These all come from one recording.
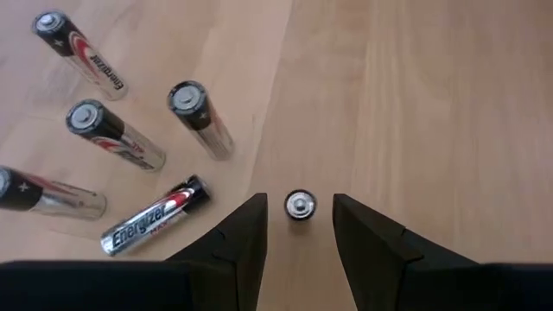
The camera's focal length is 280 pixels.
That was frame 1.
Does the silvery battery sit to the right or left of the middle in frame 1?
left
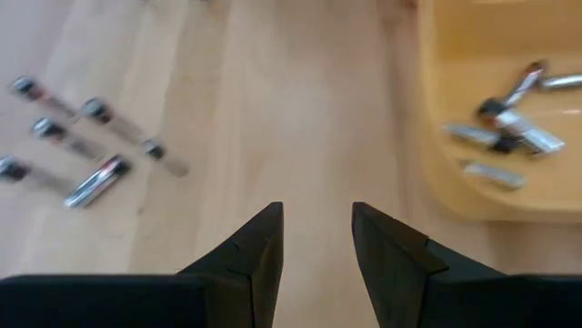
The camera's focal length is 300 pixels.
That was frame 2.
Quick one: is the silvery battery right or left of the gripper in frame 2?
left
